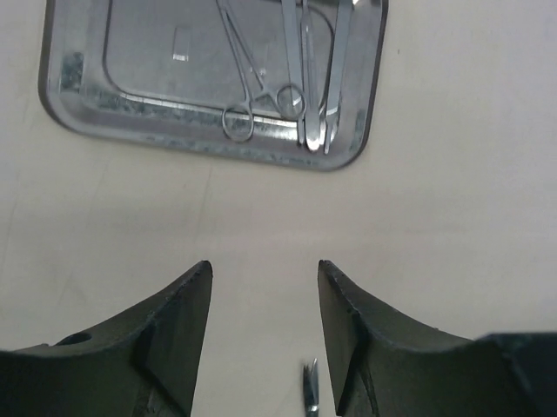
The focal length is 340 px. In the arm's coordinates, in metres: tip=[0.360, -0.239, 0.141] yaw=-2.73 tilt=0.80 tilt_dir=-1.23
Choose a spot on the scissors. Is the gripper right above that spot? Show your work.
Scissors: at (238, 135)
Spot straight below the gripper: (259, 234)
Offset right in the picture: about -0.017 m
Offset up in the picture: about 0.078 m
Picture right, in the arm's axes = (cos(yaw), sin(yaw)) = (cos(-2.73), sin(-2.73)) = (-0.916, -0.400)
Picture up, in the arm's axes = (-sin(yaw), cos(yaw)) = (0.400, -0.916)
Move = offset right * picture right + offset up * picture up = -0.017 * (-0.916, -0.400) + 0.078 * (0.400, -0.916) = (0.047, -0.065) m
Target = tip + move = (0.360, -0.239) + (0.047, -0.065) = (0.407, -0.304) m
Length of the move = sqrt(0.047^2 + (-0.065)^2) = 0.080 m
Lined up (within 0.02 m)? 0.080 >= 0.02, so no
